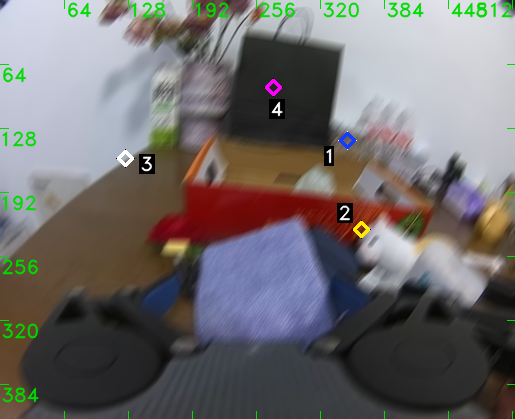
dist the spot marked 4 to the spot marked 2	43.2 cm
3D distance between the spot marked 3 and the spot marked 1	72.1 cm
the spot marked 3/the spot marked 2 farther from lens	The spot marked 3
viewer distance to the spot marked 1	58.8 cm
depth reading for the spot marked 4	53.5 cm
